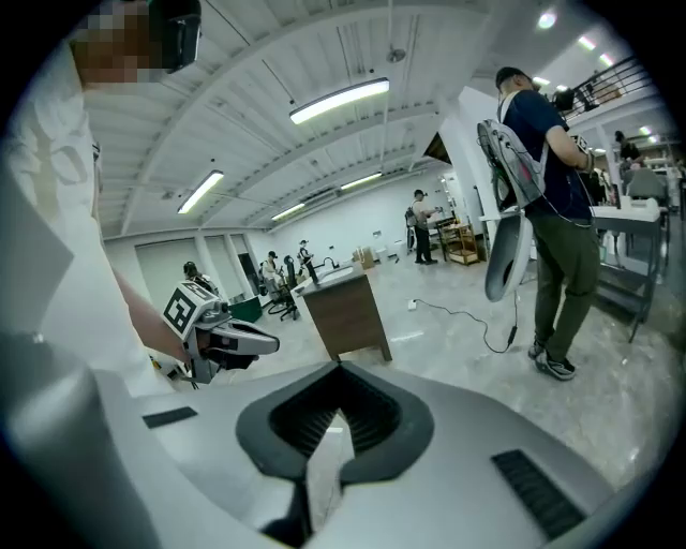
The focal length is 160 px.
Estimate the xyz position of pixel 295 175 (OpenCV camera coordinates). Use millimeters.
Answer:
(-1079, -2327, 3067)

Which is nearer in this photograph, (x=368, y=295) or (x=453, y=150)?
(x=368, y=295)

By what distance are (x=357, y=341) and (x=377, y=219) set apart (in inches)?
146.28

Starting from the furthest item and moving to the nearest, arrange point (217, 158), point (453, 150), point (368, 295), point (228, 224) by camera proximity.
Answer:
point (228, 224)
point (453, 150)
point (217, 158)
point (368, 295)

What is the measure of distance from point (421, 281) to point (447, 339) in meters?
1.434

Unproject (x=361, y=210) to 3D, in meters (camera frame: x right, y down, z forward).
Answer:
(0.445, -1.918, 4.107)

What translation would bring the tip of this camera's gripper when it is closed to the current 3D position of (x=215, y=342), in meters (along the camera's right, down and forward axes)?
(-0.172, 0.030, 0.077)

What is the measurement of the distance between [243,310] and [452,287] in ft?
12.421

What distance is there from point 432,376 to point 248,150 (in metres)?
3.386

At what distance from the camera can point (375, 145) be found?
109.76 inches

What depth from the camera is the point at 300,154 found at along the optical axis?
89.04 inches

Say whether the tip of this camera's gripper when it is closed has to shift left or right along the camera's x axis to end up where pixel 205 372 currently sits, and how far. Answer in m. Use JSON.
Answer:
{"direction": "left", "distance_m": 0.205}

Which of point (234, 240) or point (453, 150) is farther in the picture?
point (234, 240)

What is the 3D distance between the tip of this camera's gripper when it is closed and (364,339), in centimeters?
113.5

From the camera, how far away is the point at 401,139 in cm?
270.0

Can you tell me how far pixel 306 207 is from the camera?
416.4 centimetres

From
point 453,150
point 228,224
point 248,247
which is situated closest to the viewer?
point 453,150

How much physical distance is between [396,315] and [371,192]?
3554 mm

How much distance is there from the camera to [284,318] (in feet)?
9.878

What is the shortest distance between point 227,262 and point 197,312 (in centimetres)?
450.6

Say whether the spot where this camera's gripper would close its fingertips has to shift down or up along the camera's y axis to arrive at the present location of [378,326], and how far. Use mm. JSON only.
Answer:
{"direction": "down", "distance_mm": 265}

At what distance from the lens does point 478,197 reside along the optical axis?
2.223 meters

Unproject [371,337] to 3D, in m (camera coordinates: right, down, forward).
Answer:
(0.195, 0.405, 1.162)

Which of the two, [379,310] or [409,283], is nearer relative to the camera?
[379,310]

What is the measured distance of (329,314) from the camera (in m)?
1.127

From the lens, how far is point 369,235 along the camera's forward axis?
421.9cm

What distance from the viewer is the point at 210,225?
10.584ft
